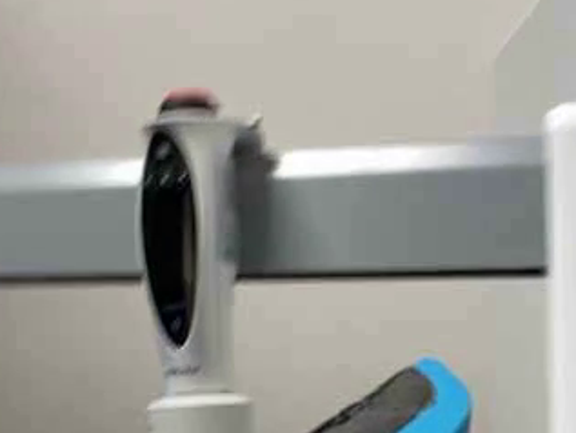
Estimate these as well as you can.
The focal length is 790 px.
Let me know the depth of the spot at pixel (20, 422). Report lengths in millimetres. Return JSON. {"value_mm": 997}
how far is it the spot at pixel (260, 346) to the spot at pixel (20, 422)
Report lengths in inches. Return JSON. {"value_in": 12.5}
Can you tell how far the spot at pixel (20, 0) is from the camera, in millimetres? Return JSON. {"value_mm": 1038}
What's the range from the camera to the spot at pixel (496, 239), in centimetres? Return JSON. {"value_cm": 28.0}
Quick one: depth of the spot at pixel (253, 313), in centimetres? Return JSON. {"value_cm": 92.7}
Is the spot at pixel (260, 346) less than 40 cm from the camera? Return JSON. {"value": false}
